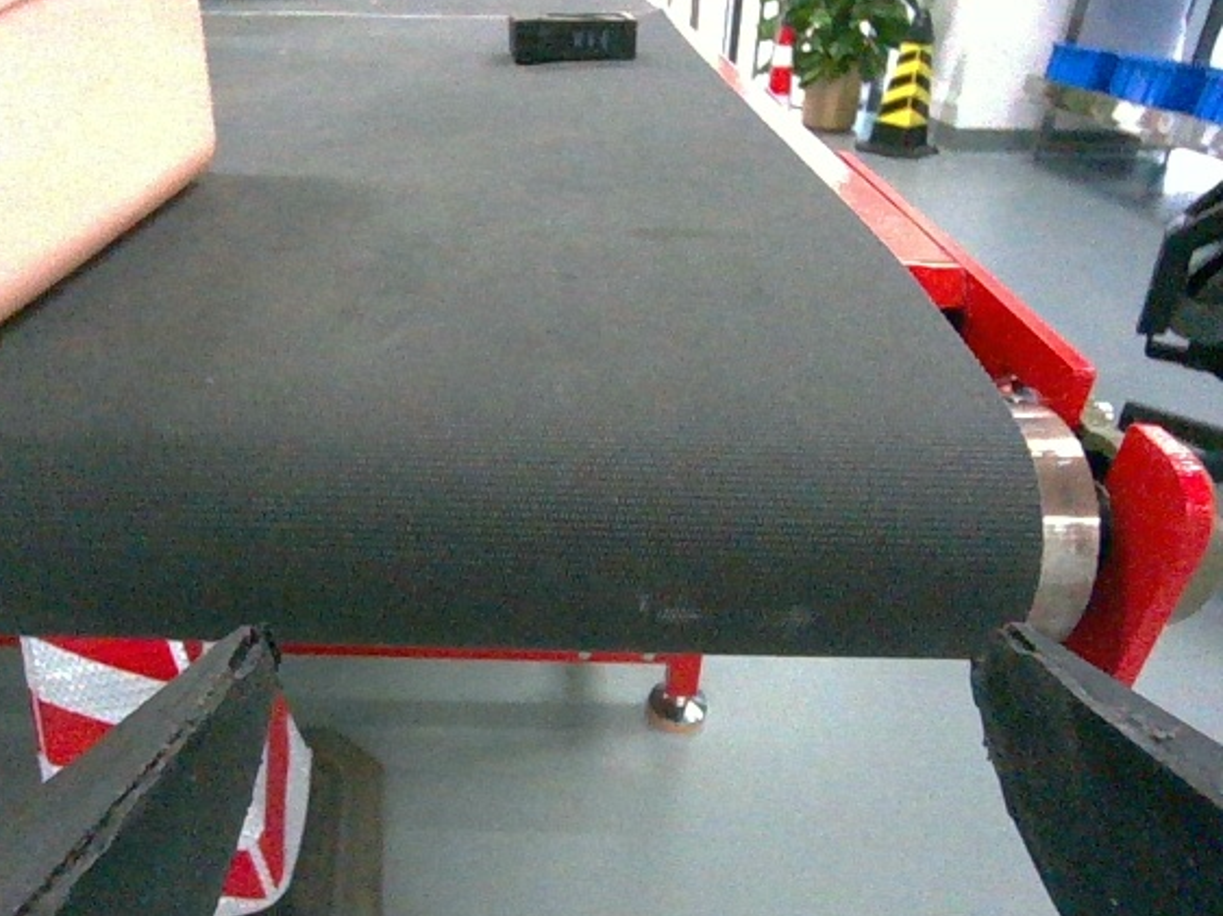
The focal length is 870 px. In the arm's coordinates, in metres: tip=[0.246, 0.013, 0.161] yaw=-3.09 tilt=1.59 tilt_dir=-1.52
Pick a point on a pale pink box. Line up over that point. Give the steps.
Pale pink box: at (5, 112)
Where the gripper would land: below the picture
Offset right in the picture ≈ -0.192 m
Offset up in the picture ≈ 0.232 m
Picture right, in the arm's axes = (cos(yaw), sin(yaw)) = (cos(-3.09), sin(-3.09)) = (-0.999, -0.052)
Picture up, in the arm's axes = (-sin(yaw), cos(yaw)) = (0.052, -0.999)
Move = offset right × picture right + offset up × picture up = -0.192 × (-0.999, -0.052) + 0.232 × (0.052, -0.999) = (0.204, -0.222) m
Goal = tip + move = (0.246, 0.013) + (0.204, -0.222) = (0.450, -0.209) m
Length of the move = √(0.204² + (-0.222)²) = 0.301 m
Lined up to begin with (within 0.02 m)? 0.301 ≥ 0.02, so no
